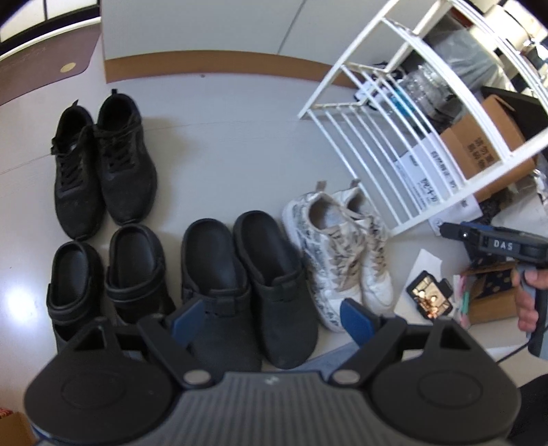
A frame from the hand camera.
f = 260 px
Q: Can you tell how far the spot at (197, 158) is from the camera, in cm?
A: 51.6
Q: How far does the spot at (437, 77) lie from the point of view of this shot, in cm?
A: 61.8
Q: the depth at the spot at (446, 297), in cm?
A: 56.5
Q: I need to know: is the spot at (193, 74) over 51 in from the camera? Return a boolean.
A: false
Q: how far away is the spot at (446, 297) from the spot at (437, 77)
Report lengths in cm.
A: 75.4
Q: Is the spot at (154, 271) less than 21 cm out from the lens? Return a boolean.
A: false
